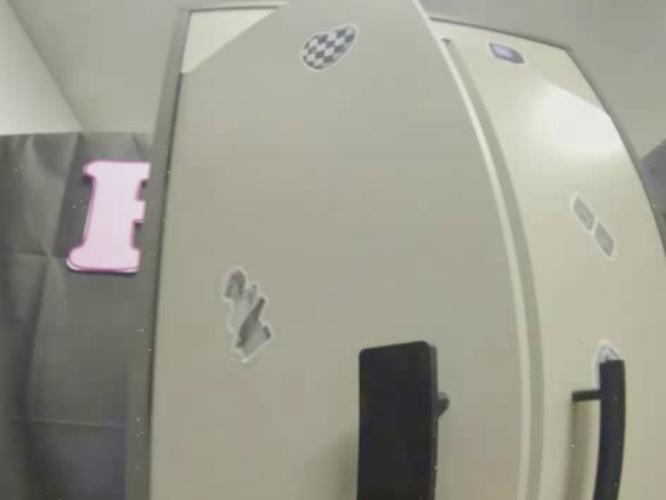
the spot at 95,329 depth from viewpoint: 73.7 centimetres
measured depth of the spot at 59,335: 70.2 centimetres
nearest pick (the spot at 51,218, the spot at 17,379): the spot at 17,379
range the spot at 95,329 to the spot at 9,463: 33.7 centimetres
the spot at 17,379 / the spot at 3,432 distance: 11.9 centimetres
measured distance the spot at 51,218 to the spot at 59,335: 28.9 centimetres
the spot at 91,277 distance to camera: 77.6 centimetres
